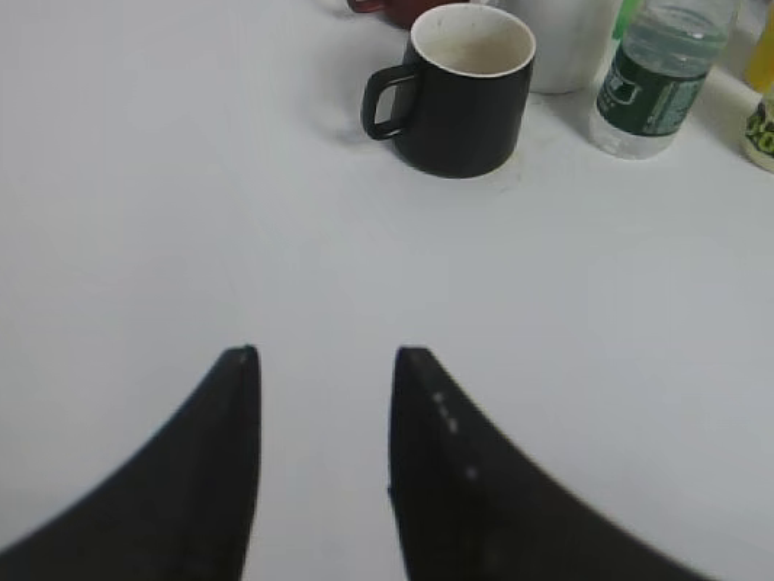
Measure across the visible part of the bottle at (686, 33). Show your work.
True size ≈ 5.6 cm
Edge pixels: (639, 8), (719, 52)
Apparent size = √((719 - 639)² + (52 - 8)²) = 91 px
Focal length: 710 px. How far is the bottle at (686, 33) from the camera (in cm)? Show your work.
Distance from the camera = focal length × true size / apparent size = 710 × 5.6 / 91 = 43.7 cm
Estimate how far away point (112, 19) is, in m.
0.612
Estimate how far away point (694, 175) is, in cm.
49.8
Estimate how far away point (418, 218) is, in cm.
46.3
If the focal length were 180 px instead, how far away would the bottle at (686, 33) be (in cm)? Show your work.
Distance from the camera = focal length × true size / apparent size = 180 × 5.6 / 91 = 11.1 cm
